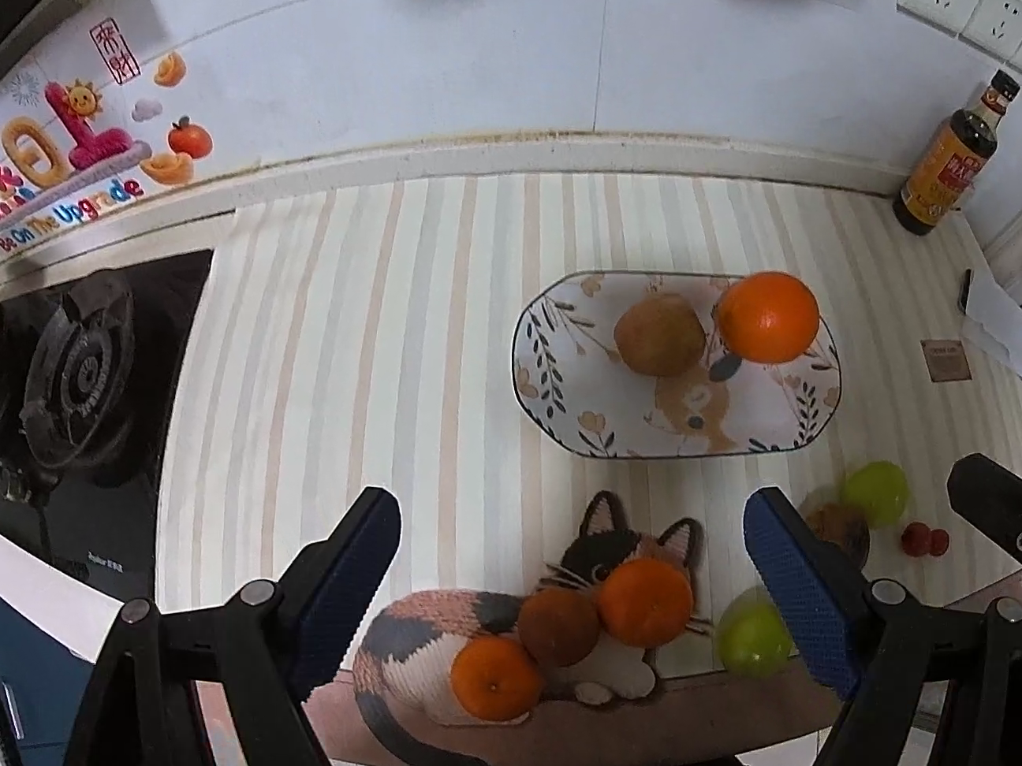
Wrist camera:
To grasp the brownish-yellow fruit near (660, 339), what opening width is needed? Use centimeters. 6.3
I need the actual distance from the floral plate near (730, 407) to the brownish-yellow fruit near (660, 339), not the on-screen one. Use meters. 0.092
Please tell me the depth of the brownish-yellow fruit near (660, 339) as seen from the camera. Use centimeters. 33.9
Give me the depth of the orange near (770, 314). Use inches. 13.2
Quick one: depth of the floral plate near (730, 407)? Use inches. 14.7
